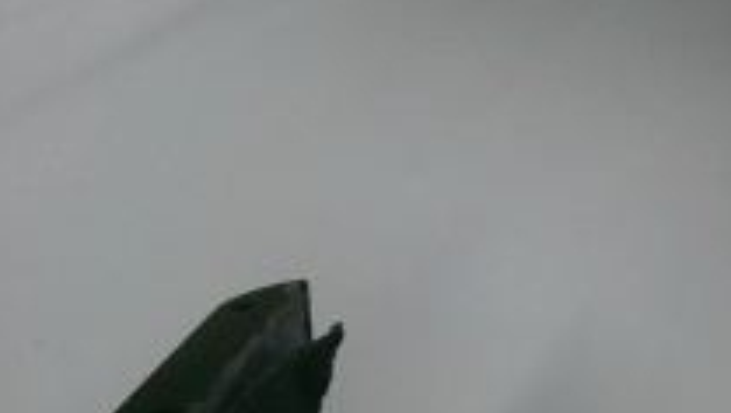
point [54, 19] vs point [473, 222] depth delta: 2.4 inches.
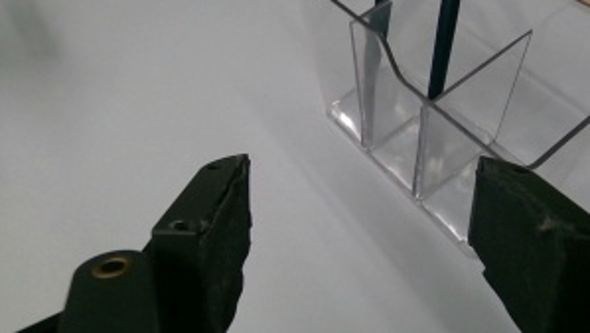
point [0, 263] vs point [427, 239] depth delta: 1.9 inches.
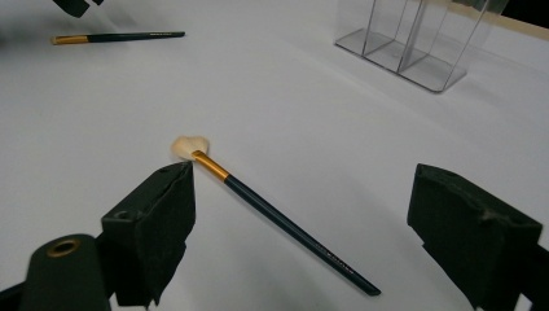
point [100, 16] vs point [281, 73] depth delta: 4.5 inches.
